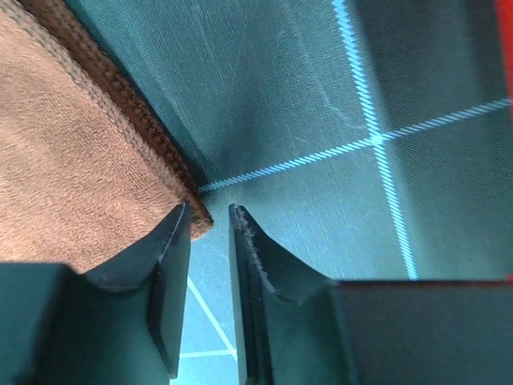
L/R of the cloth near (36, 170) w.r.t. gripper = left
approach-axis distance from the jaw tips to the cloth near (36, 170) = 0.03 m
